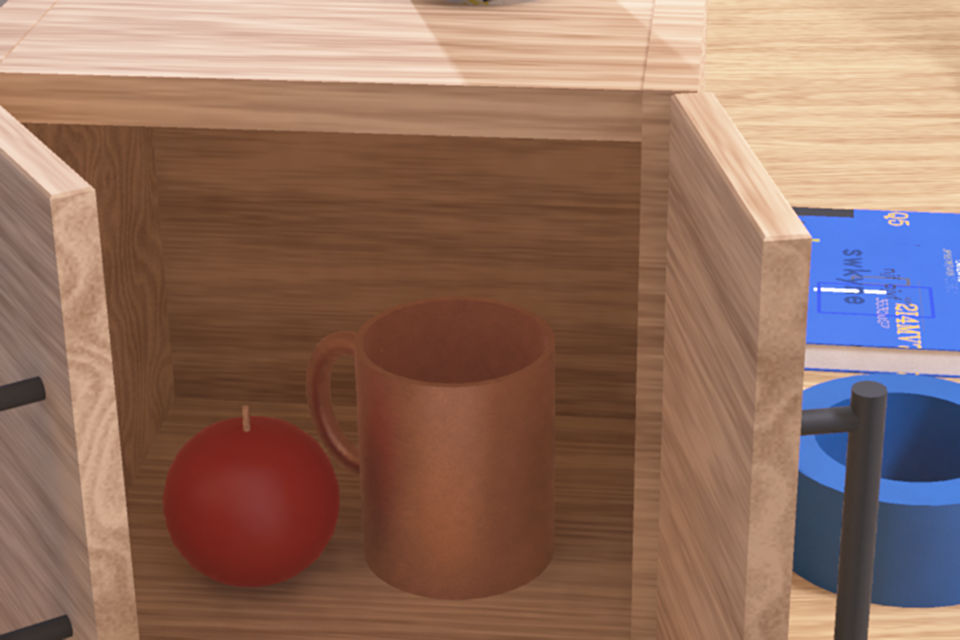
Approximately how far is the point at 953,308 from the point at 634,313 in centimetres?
20.9

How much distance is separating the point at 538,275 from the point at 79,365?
326 millimetres

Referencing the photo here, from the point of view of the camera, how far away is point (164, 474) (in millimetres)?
941

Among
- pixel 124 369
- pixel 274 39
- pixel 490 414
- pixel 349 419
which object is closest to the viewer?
pixel 274 39

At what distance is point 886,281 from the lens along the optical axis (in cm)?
111.1

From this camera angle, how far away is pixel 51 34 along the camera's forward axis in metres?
0.770

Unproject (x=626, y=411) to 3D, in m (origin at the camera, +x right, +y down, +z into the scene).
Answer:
(0.066, 0.041, 0.979)

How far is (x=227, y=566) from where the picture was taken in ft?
2.737

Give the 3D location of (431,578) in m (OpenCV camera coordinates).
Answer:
(-0.019, 0.100, 0.848)

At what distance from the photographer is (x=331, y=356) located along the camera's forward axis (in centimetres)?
88.3

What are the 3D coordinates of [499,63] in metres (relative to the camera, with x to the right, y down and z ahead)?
(0.007, -0.087, 0.737)

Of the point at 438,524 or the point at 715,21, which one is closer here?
the point at 438,524

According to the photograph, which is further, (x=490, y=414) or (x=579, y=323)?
(x=579, y=323)

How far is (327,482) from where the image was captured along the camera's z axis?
84.5cm

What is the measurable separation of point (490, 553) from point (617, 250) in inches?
6.53

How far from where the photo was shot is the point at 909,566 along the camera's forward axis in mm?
865

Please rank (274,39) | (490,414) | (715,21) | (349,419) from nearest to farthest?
(274,39), (490,414), (349,419), (715,21)

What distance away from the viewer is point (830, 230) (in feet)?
3.835

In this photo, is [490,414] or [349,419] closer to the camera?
[490,414]

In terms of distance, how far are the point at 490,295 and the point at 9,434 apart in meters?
0.277

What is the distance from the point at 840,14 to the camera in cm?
154.1

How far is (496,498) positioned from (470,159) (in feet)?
0.555

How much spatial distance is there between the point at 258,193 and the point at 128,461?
129 mm
